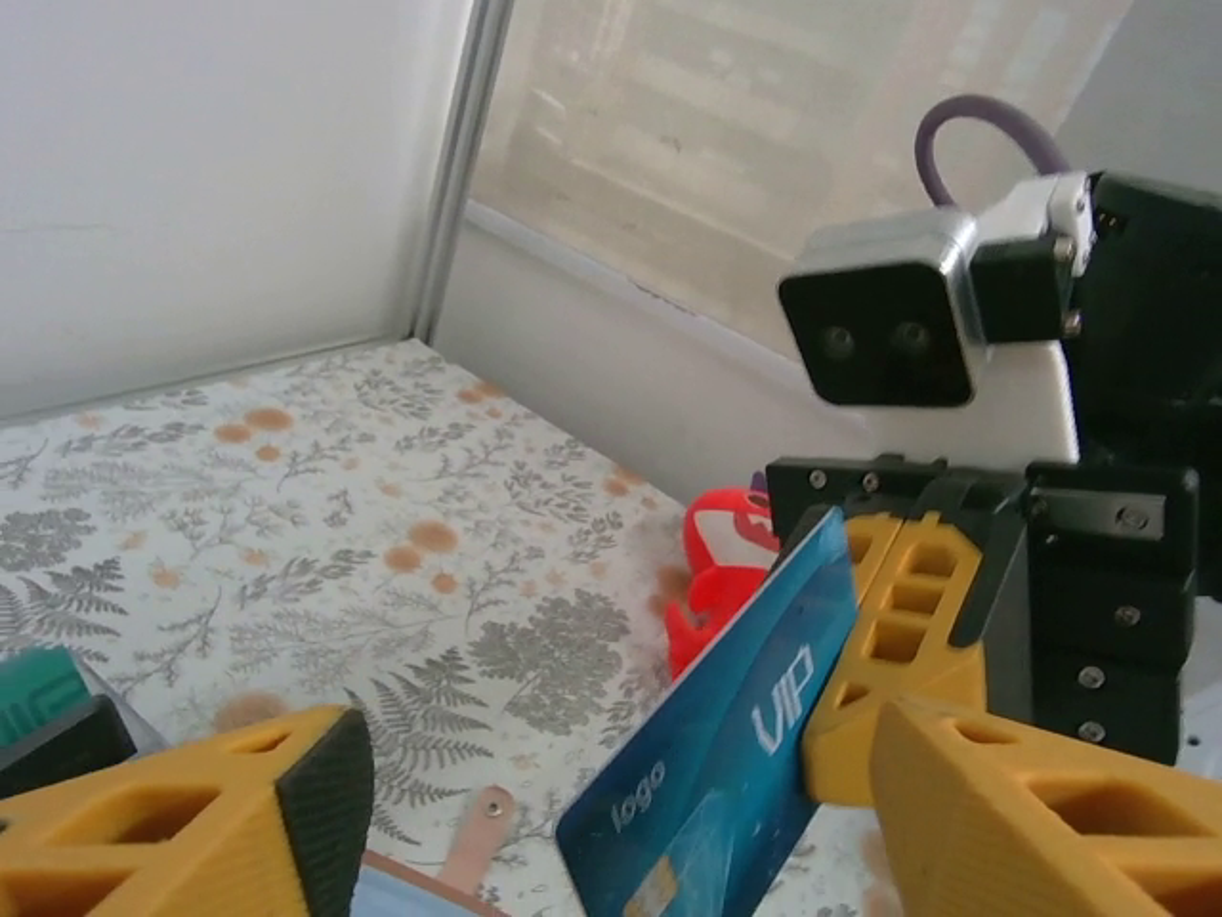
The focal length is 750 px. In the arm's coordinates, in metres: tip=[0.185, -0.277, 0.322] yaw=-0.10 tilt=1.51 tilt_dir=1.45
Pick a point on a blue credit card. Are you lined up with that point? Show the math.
Blue credit card: at (684, 830)
Where the gripper would land if lowered vertically: (574, 832)
Offset right in the image ≈ 0.020 m
Offset up in the image ≈ 0.010 m
Image right, in the arm's axes = (cos(yaw), sin(yaw)) = (cos(-0.10), sin(-0.10)) = (0.995, -0.100)
Image up, in the arm's axes = (-sin(yaw), cos(yaw)) = (0.100, 0.995)
Move = offset right × image right + offset up × image up = 0.020 × (0.995, -0.100) + 0.010 × (0.100, 0.995) = (0.021, 0.008) m
New position = tip + move = (0.185, -0.277) + (0.021, 0.008) = (0.206, -0.269) m
Length of the move = √(0.021² + 0.008²) = 0.022 m
Lined up (within 0.02 m)? 0.022 ≥ 0.02, so no
